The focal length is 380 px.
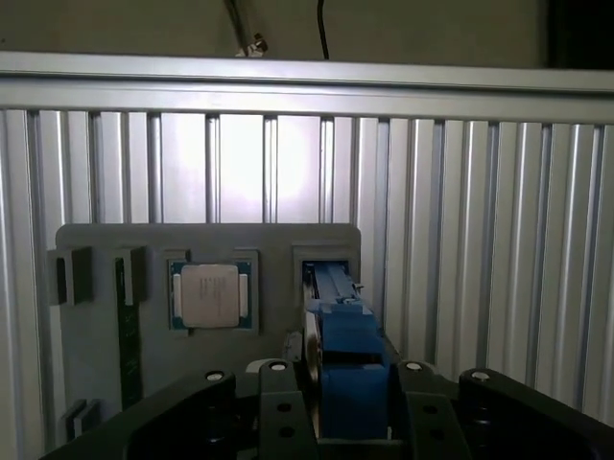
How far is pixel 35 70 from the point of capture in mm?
246

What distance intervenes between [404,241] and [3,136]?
0.283 m

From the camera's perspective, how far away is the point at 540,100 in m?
0.270

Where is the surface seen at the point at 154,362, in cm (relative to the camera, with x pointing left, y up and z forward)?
(10.5, -8.8, 25.8)

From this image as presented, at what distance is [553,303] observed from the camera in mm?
284

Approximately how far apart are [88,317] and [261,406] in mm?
217

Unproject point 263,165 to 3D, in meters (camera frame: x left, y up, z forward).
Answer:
(0.031, 0.048, 0.262)

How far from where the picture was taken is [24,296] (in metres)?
0.262

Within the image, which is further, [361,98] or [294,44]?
[294,44]

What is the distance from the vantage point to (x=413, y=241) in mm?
273

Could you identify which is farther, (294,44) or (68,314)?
(294,44)

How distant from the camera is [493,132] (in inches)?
10.66

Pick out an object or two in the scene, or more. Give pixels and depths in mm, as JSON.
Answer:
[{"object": "green memory stick", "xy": [128, 335], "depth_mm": 250}, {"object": "square silver chip", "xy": [209, 296], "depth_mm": 246}, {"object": "disk", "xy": [350, 350], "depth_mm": 130}]

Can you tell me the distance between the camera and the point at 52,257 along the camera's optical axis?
232 millimetres

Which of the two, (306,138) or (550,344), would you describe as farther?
(550,344)

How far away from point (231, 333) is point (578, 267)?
0.853ft

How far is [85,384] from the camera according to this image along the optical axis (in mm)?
260

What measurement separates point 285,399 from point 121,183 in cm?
22.0
